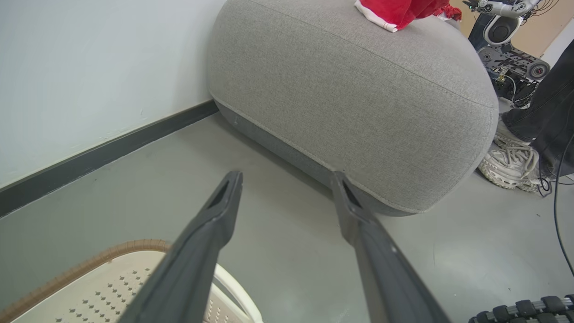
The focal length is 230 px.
The estimated depth of pixel <54, 95> from the camera is 12 in.
In this image, the depth of pixel <164, 27> is roughly 16 in.
The difference in camera distance, pixel <463, 191> minus pixel <280, 122>, is 10 in.
Between pixel <526, 189> and pixel <272, 114>, the one that lies farther from the camera is pixel <526, 189>.
Along the camera's viewing axis, pixel <399, 218> is 21 in out.
Pixel <272, 114> lies at a distance from pixel <463, 191> of about 26 in.
